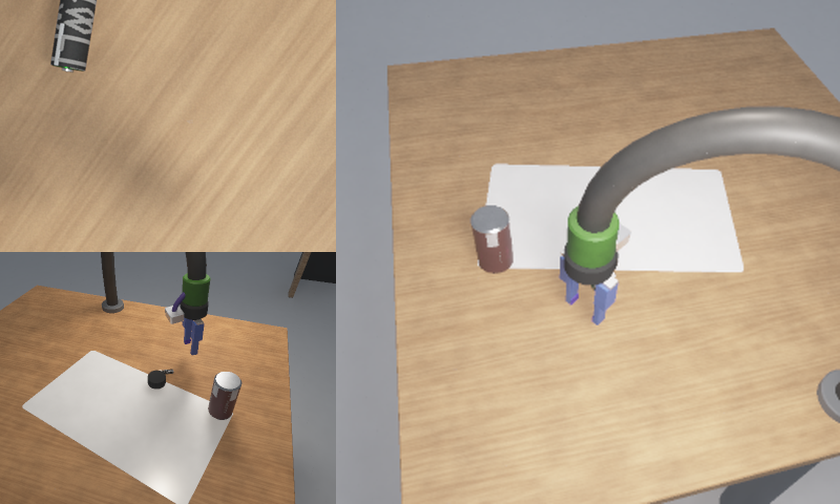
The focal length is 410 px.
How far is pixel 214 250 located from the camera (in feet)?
0.596

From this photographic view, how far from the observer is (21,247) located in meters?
0.176

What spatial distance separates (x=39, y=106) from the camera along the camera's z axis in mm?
172

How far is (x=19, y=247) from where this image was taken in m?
0.176

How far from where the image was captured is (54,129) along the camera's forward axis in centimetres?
17.3

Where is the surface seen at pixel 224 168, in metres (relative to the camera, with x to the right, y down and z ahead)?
(0.024, 0.018, 0.179)

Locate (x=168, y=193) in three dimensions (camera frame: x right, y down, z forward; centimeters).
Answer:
(0.0, 3.0, 17.8)

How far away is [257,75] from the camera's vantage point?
17.7 centimetres

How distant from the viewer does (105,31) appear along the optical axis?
0.171m

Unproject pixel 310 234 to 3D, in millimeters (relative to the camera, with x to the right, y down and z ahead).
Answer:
(63, 48, 184)

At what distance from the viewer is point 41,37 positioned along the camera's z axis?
6.69 inches

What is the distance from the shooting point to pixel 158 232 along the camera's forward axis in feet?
0.589
